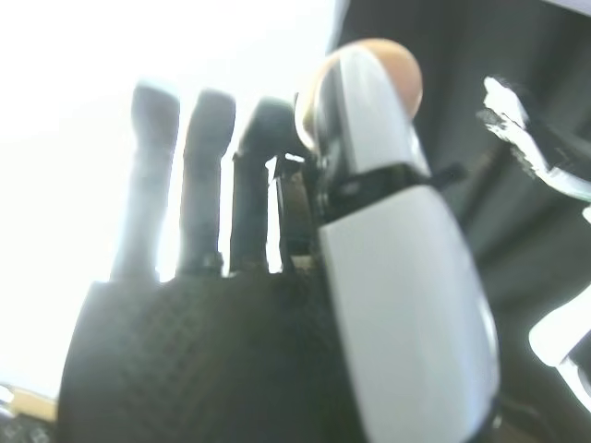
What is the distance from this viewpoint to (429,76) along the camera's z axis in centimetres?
65.3
